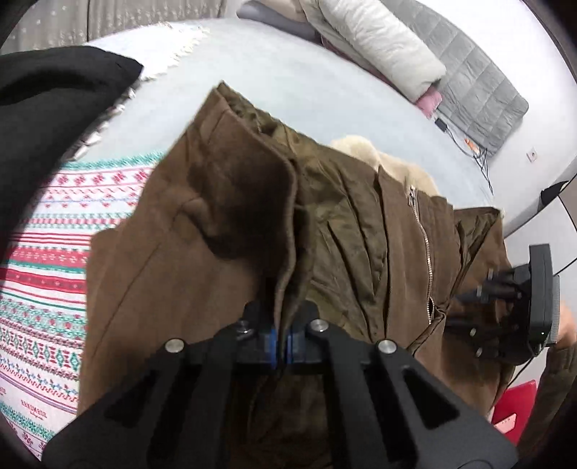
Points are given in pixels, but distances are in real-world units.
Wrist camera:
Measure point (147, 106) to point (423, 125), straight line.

About 90.3 centimeters.

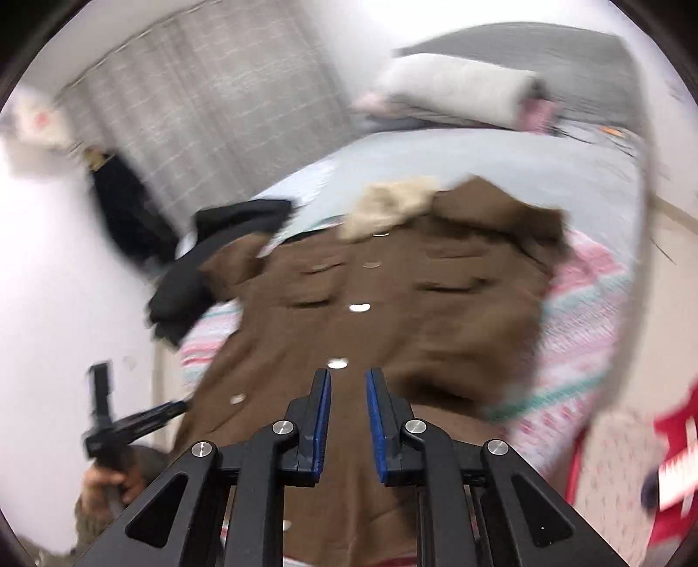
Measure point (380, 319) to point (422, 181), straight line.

About 38.6 centimeters.

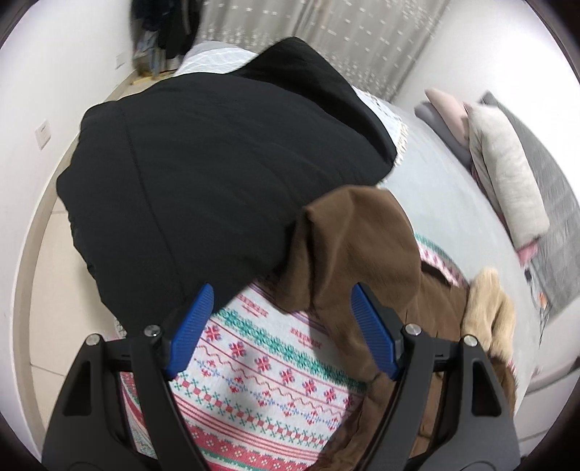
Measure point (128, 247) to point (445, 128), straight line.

About 163.2 centimeters.

